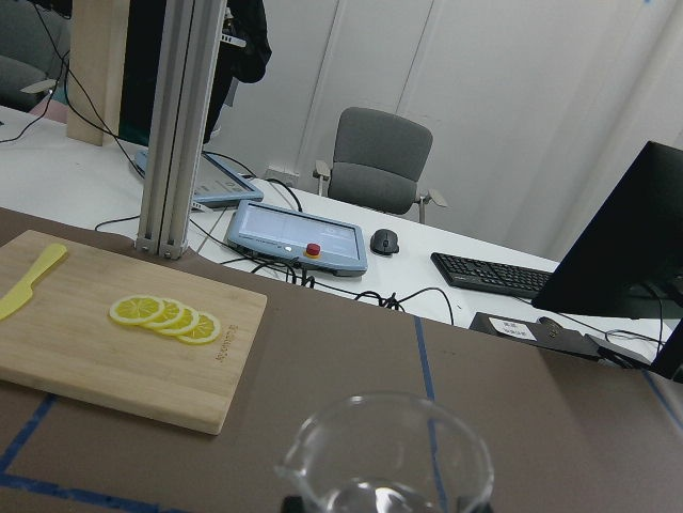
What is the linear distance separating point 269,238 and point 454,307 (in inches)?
16.62

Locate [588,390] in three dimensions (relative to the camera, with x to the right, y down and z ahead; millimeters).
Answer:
(368, 203, 738)

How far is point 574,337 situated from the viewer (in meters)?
0.952

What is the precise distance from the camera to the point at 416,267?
46.66 inches

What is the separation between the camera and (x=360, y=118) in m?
2.152

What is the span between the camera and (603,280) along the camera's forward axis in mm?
846

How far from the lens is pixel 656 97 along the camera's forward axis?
2.043m

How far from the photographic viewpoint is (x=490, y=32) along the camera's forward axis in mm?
2356

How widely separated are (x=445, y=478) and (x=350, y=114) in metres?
2.030

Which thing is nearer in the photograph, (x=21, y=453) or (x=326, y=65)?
(x=21, y=453)

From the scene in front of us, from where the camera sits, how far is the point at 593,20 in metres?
2.335

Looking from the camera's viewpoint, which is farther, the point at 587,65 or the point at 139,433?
the point at 587,65

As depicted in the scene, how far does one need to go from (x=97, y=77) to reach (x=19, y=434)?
3.428ft

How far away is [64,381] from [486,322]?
68.9 cm

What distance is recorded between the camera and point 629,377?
80.3cm

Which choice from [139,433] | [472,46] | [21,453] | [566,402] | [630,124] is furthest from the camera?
[472,46]

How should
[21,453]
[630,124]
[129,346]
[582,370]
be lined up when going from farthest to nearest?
[630,124] > [582,370] > [129,346] > [21,453]

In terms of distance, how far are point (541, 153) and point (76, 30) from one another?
2227 millimetres

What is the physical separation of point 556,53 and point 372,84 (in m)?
0.903

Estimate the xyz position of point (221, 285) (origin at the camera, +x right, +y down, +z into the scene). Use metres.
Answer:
(-0.165, 0.042, 0.670)

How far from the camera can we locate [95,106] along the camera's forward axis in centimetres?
124.6

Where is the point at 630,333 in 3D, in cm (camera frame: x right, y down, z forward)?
(69.5, 19.1, 119.2)

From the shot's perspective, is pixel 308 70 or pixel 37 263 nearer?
pixel 37 263
